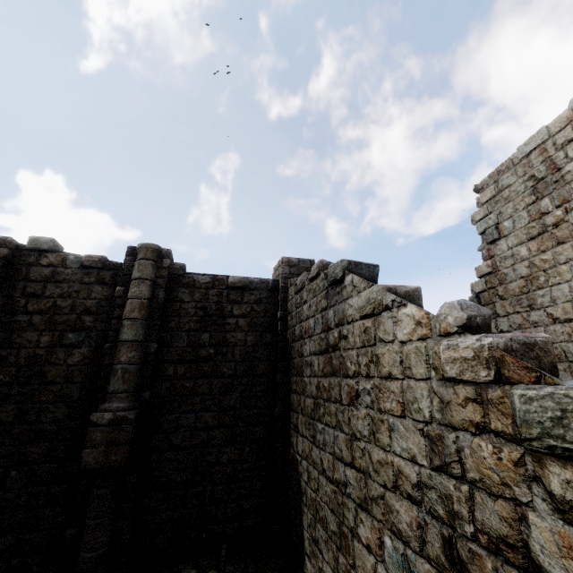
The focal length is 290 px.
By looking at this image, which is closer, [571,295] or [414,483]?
[414,483]

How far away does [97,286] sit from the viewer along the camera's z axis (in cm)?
869

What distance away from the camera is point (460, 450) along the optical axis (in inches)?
113

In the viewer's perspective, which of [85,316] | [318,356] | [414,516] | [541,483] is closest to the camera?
[541,483]

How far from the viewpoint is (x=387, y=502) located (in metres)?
3.83

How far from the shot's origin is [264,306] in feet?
32.3

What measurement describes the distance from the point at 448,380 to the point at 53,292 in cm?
1005

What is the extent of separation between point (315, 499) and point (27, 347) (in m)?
8.34

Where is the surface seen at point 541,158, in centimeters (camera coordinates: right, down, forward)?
(610, -308, 686)

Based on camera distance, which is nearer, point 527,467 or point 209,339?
point 527,467

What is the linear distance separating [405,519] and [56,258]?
1046cm

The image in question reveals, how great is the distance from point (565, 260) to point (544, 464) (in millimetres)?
6100

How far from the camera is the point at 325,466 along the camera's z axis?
569cm

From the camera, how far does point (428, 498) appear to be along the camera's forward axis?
3.20 meters

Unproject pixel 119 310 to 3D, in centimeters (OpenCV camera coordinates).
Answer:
(-489, 70, 840)

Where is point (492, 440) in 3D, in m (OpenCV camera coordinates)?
(1.86, 1.38, 2.58)

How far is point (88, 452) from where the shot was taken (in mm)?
6840

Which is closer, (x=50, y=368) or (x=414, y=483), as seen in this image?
(x=414, y=483)

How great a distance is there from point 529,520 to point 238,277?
8622 mm

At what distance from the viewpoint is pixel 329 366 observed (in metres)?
5.97

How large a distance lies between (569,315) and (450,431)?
543 cm

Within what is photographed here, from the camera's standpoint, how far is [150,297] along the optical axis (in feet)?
28.4

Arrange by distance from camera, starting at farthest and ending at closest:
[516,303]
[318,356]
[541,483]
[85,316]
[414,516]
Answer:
[85,316]
[516,303]
[318,356]
[414,516]
[541,483]
